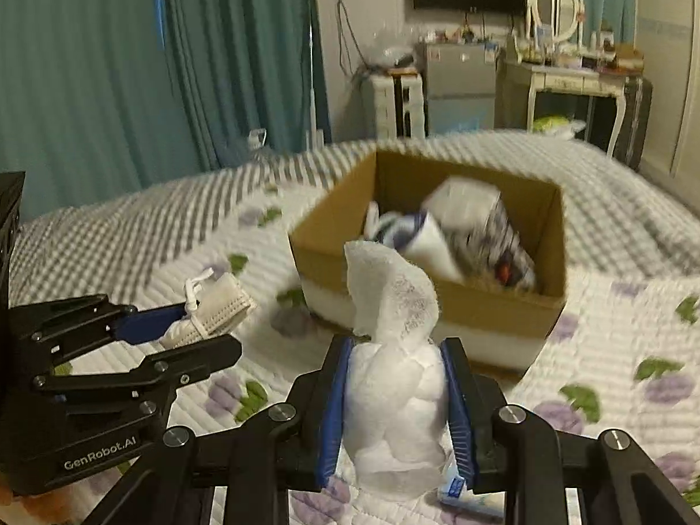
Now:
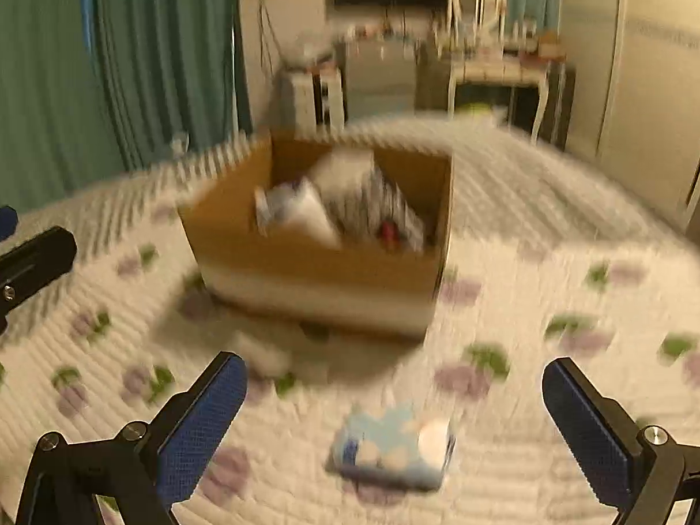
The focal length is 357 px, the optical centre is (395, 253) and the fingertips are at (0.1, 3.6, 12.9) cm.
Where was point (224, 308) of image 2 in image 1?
[323, 328]
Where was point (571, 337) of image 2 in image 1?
[659, 380]
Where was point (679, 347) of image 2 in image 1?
out of view
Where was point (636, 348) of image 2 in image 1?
out of view
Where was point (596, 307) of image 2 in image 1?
[684, 349]
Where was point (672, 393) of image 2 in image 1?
out of view
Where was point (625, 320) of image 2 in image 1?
out of view
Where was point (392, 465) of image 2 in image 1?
[495, 500]
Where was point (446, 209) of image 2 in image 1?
[560, 244]
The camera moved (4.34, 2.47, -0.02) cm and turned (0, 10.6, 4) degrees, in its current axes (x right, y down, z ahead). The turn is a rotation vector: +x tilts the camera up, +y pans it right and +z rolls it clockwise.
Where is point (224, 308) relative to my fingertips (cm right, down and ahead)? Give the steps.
Same point in image 1: (323, 328)
Lens distortion: too large to triangulate
Depth by eye ≈ 32.8 cm
Right of the camera ≈ -17.3 cm
Down from the camera ≈ 5.6 cm
Offset = (right, down, depth) - fingertips = (-17.3, 5.6, 32.8) - (0.1, 3.6, 12.9) = (-17.4, 2.0, 19.9) cm
Would closing now pinch that exact spot? no
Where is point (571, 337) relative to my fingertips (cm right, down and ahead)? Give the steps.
Same point in image 1: (659, 380)
Lens distortion: too large to triangulate
Depth by eye ≈ 28.8 cm
Right of the camera ≈ 15.9 cm
Down from the camera ≈ 7.5 cm
Offset = (right, down, depth) - fingertips = (15.9, 7.5, 28.8) - (0.1, 3.6, 12.9) = (15.8, 3.9, 15.9) cm
Would closing now pinch that exact spot? no
